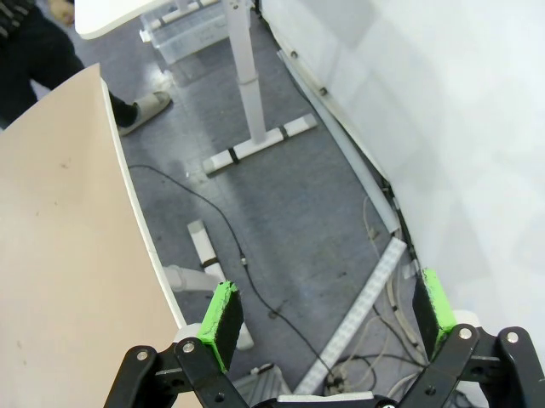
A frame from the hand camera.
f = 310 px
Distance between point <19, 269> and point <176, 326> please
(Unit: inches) 8.6
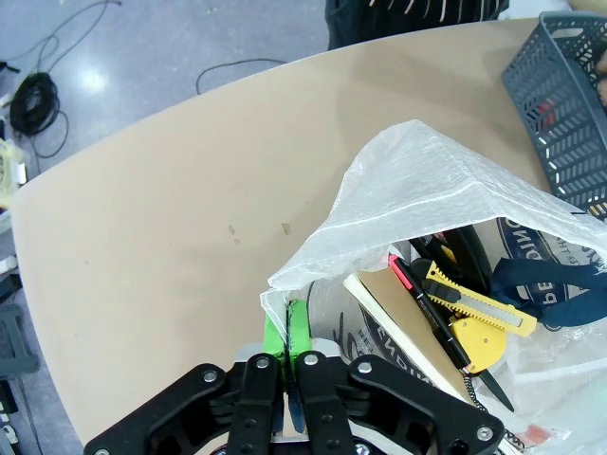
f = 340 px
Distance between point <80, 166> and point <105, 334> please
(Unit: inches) 8.5
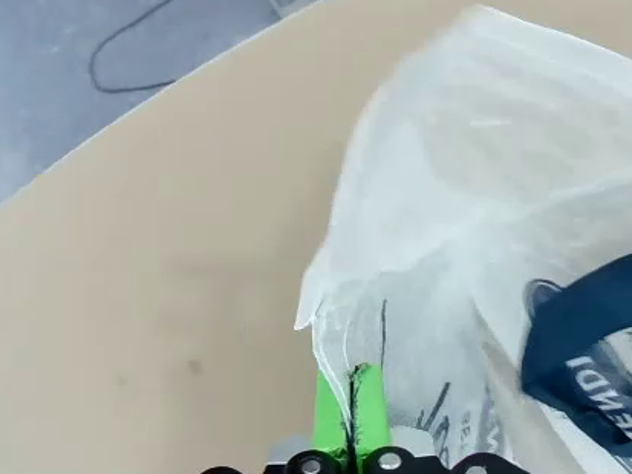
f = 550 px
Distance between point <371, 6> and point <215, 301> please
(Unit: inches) 9.9
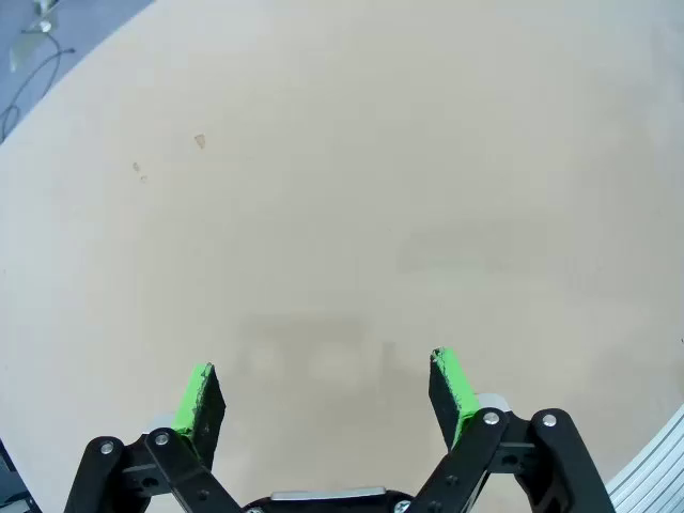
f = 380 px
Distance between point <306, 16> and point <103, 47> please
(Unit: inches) 8.5
